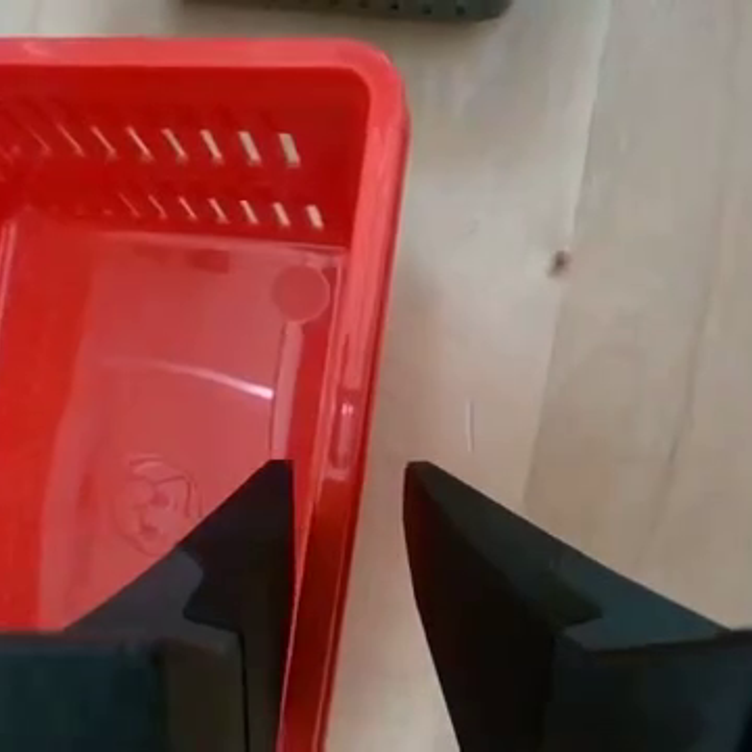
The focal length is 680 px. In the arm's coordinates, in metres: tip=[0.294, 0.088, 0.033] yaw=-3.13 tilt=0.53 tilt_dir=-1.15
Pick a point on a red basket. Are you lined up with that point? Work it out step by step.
Red basket: at (51, 293)
Going straight down, the gripper lands at: (348, 500)
Offset right in the picture ≈ -0.077 m
Offset up in the picture ≈ 0.048 m
Picture right, in the arm's axes = (cos(yaw), sin(yaw)) = (cos(-3.13), sin(-3.13)) = (-1.000, -0.012)
Picture up, in the arm's axes = (-sin(yaw), cos(yaw)) = (0.012, -1.000)
Move = offset right * picture right + offset up * picture up = -0.077 * (-1.000, -0.012) + 0.048 * (0.012, -1.000) = (0.078, -0.047) m
Target = tip + move = (0.294, 0.088) + (0.078, -0.047) = (0.372, 0.041) m
Length of the move = sqrt(0.078^2 + (-0.047)^2) = 0.091 m
Lined up (within 0.02 m)? 0.091 >= 0.02, so no
